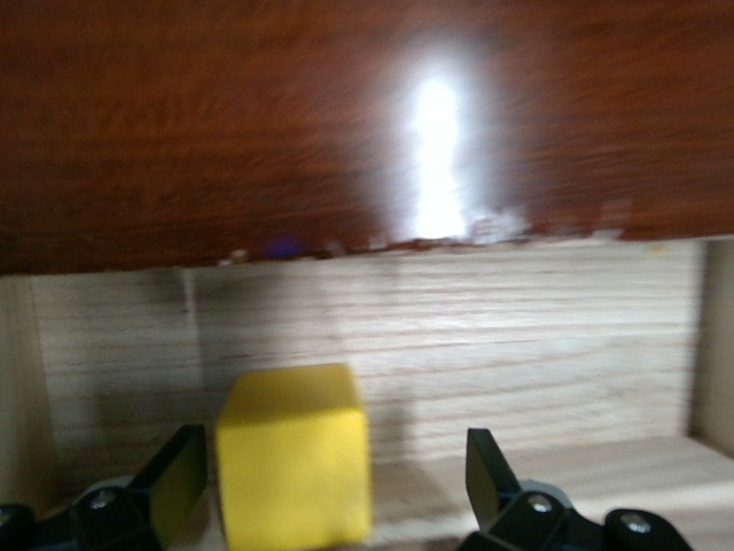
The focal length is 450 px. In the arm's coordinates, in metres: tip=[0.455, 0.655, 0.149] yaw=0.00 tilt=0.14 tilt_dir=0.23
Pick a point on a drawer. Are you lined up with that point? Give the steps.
Drawer: pixel (516, 333)
Spot straight below the gripper: (340, 438)
Gap right in the picture ≈ 0.084 m
Gap up in the picture ≈ 0.029 m
Picture right, in the arm's axes = (cos(yaw), sin(yaw)) = (cos(0.00), sin(0.00)) = (1.000, 0.000)
Picture up, in the arm's axes = (-sin(yaw), cos(yaw)) = (0.000, 1.000)
Move = gap right × picture right + gap up × picture up = 0.084 × (1.000, 0.000) + 0.029 × (0.000, 1.000) = (0.084, 0.029) m
Target = tip + move = (0.455, 0.655) + (0.084, 0.029) = (0.539, 0.684) m
Length of the move = √(0.084² + 0.029²) = 0.089 m
Lined up (within 0.02 m)? 0.089 ≥ 0.02, so no
